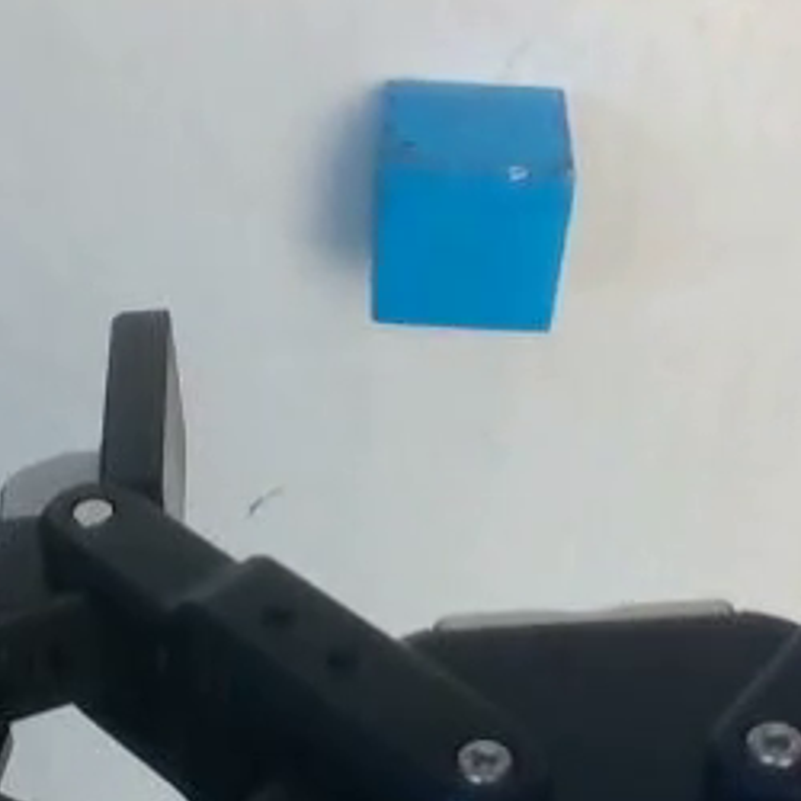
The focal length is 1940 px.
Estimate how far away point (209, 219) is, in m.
0.576
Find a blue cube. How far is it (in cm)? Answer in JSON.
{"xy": [469, 203], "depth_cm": 51.0}
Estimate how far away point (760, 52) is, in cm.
53.3
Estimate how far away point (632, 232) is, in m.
0.571
